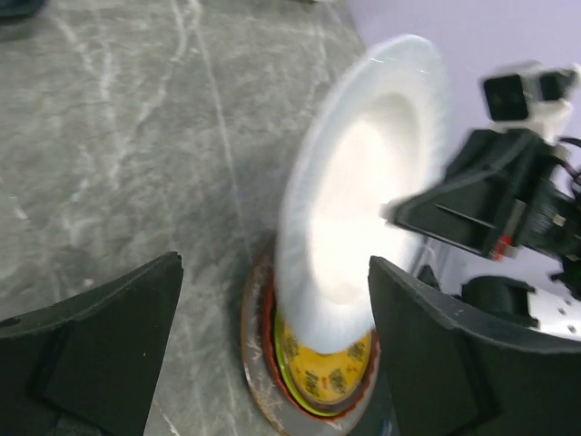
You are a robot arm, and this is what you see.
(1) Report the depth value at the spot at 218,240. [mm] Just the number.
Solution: 309
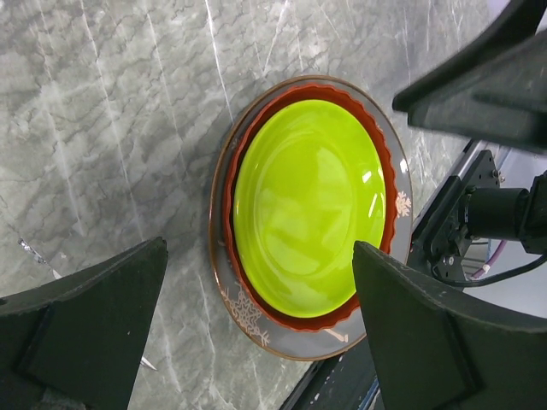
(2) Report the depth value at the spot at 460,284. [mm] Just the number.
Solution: 405
